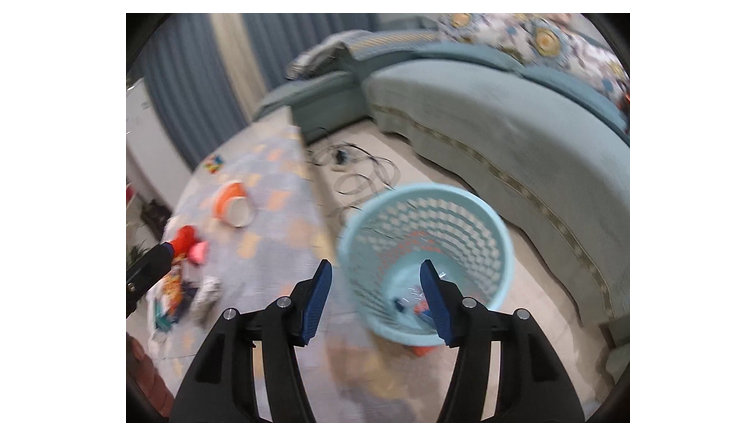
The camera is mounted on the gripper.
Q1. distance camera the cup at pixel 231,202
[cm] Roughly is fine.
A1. Around 26 cm.

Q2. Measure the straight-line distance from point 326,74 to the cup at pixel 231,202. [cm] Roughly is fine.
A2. Around 134 cm.

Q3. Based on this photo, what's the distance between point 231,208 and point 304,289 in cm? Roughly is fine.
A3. Around 28 cm.

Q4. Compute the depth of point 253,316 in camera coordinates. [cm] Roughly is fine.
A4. Around 6 cm.

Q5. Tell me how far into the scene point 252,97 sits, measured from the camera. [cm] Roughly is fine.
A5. Around 150 cm.

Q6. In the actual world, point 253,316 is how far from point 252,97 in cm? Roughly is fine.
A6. Around 239 cm.

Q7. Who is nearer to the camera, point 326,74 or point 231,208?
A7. Point 231,208.

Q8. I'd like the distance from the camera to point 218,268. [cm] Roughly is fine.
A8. Around 24 cm.

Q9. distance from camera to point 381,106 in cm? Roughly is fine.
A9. Around 98 cm.

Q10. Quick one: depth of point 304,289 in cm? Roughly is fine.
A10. Around 8 cm.

